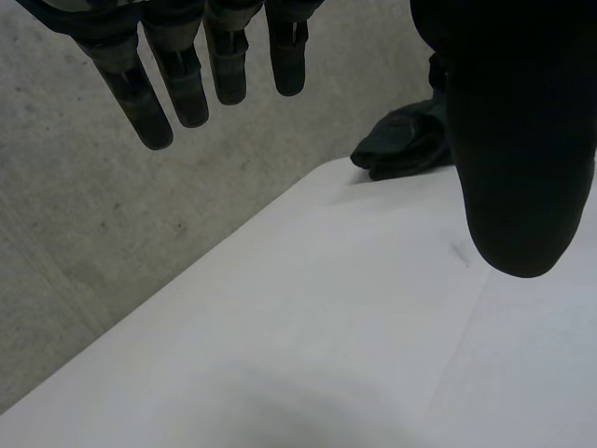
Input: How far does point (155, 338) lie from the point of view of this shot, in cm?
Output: ~50.2 cm
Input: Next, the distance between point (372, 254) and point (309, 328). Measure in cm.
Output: ~12.8 cm
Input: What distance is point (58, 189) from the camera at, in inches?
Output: ~22.3 in
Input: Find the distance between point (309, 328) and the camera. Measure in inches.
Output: ~14.6 in
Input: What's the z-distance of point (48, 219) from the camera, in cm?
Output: ~55.5 cm
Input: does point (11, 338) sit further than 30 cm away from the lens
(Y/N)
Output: Y
